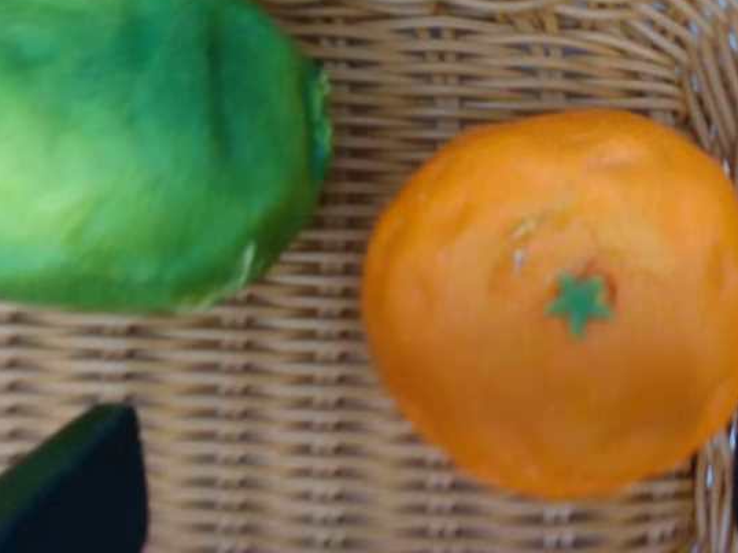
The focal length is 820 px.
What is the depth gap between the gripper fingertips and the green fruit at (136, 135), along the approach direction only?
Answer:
30 millimetres
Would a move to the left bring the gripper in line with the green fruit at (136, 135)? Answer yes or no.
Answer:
Yes
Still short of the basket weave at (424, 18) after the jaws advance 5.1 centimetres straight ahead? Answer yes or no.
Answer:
Yes
